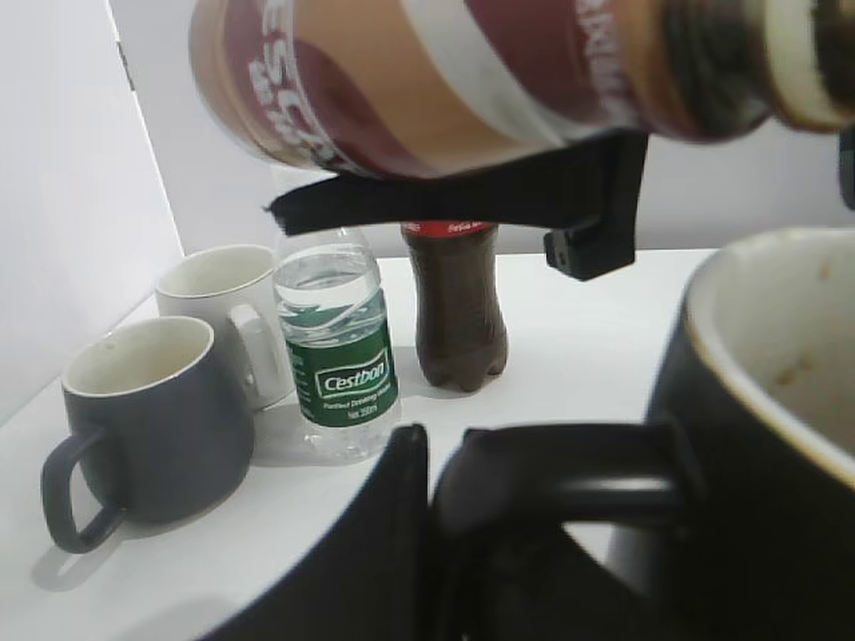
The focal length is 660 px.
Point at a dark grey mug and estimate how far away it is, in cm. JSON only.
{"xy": [140, 428], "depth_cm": 32.7}
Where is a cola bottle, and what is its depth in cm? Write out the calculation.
Position in the image: (453, 302)
Endpoints: (417, 309), (498, 302)
Size in the image = √((498 − 417)² + (309 − 302)²) = 81 px
True size ≈ 5.4 cm
Distance from the camera = focal length × true size / size in the image = 660 × 5.4 / 81 = 44.0 cm
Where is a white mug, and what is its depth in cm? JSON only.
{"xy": [222, 307], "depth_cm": 40.9}
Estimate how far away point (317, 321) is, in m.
0.345
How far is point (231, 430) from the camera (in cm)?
36.3
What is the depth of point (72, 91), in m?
0.552
